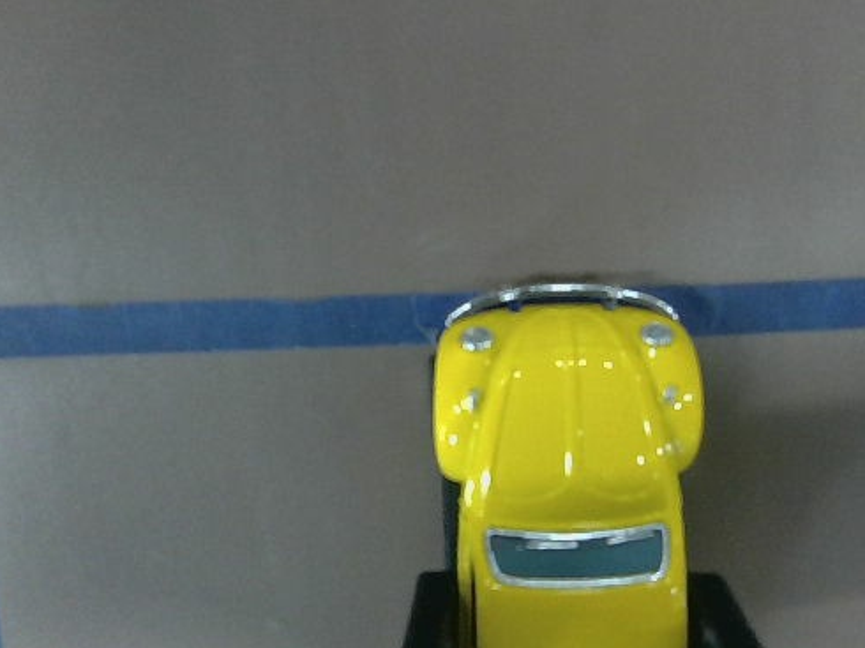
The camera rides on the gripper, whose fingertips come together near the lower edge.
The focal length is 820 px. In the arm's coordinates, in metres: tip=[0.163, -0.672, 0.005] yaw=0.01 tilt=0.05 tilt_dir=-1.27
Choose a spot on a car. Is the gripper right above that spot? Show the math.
Car: pixel (572, 447)
Spot straight below the gripper: (569, 620)
Offset right in the picture ~ -0.001 m
Offset up in the picture ~ 0.040 m
Picture right, in the arm's axes = (cos(yaw), sin(yaw)) = (cos(0.01), sin(0.01)) = (1.000, 0.010)
Picture up, in the arm's axes = (-sin(yaw), cos(yaw)) = (-0.010, 1.000)
Move = offset right * picture right + offset up * picture up = -0.001 * (1.000, 0.010) + 0.040 * (-0.010, 1.000) = (-0.001, 0.040) m
Target = tip + move = (0.163, -0.672) + (-0.001, 0.040) = (0.162, -0.632) m
Length of the move = sqrt((-0.001)**2 + 0.040**2) = 0.040 m
Lined up (within 0.02 m)? 0.040 >= 0.02, so no
